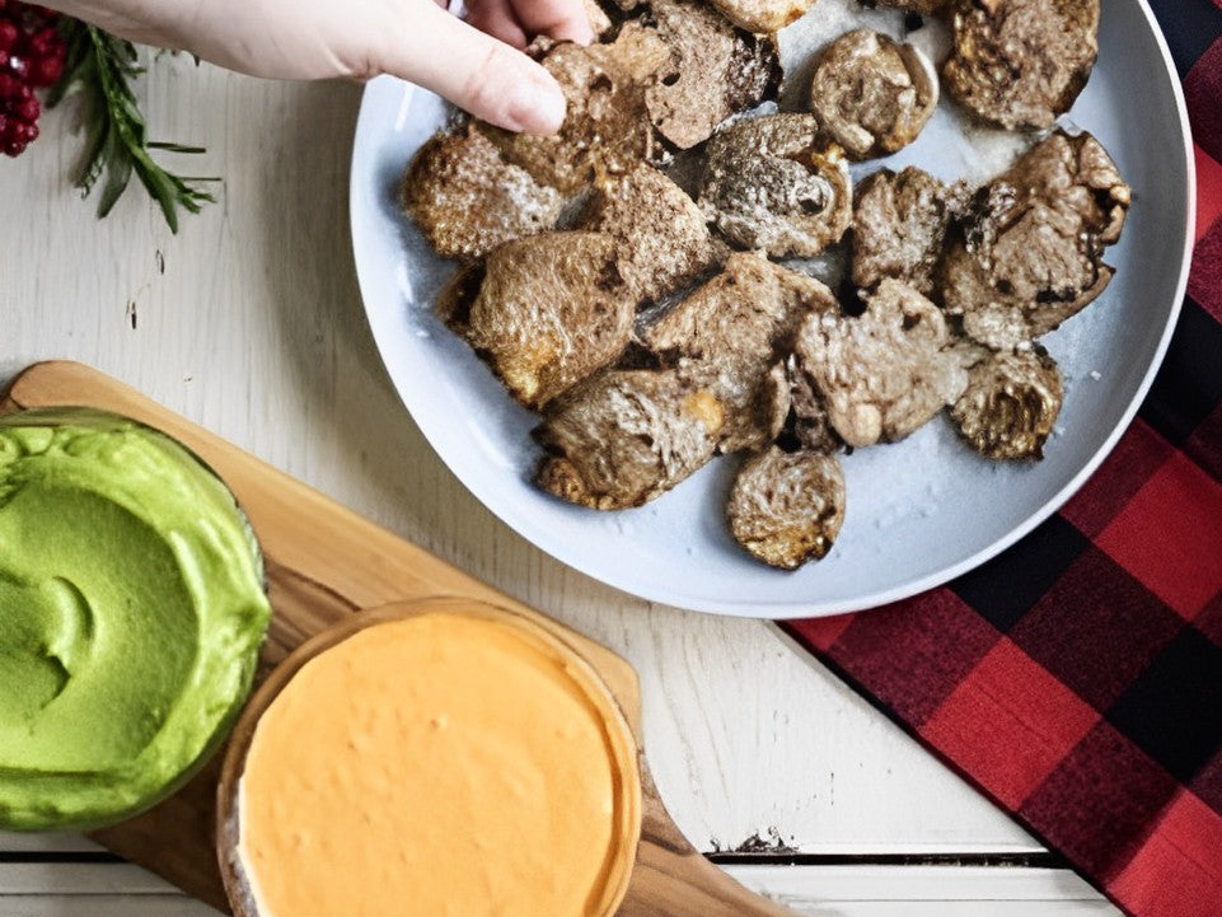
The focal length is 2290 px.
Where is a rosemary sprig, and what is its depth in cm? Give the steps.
Location: (120, 127)
Endpoints: (68, 23), (174, 229)
Apparent span = sqrt((174 - 68)**2 + (229 - 23)**2) = 232 px
Real span ~ 7.5 cm
Depth = focal length * real span / apparent span = 2290 * 7.5 / 232 = 74.0 cm
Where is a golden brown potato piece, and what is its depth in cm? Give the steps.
Location: (1034, 242)
Endpoints: (965, 332), (1100, 145)
Apparent span = sqrt((1100 - 965)**2 + (332 - 145)**2) = 231 px
Real span ~ 7.3 cm
Depth = focal length * real span / apparent span = 2290 * 7.3 / 231 = 72.4 cm
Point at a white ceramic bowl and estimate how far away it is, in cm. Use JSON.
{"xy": [922, 471], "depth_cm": 73.7}
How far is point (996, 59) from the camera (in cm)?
72.3
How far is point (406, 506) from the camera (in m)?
0.750
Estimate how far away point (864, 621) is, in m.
0.742
